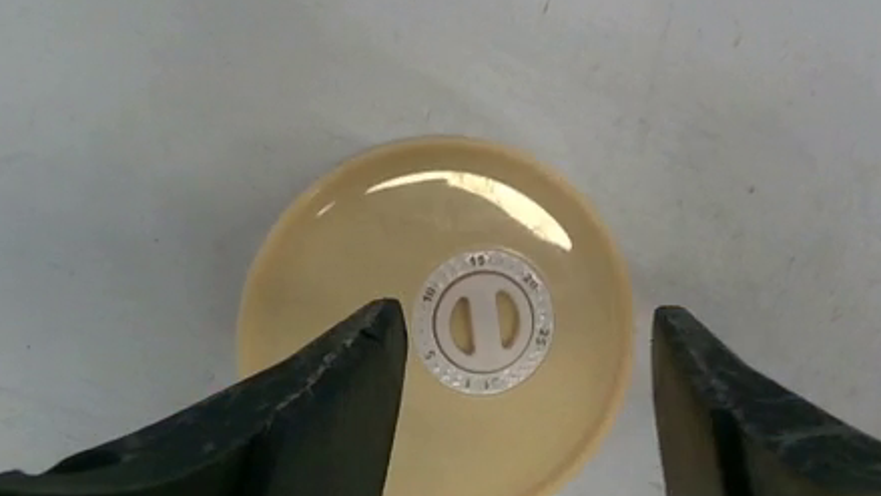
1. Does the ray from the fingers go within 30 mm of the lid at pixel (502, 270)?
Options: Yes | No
No
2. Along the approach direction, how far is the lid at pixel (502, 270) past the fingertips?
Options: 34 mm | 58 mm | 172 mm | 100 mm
58 mm
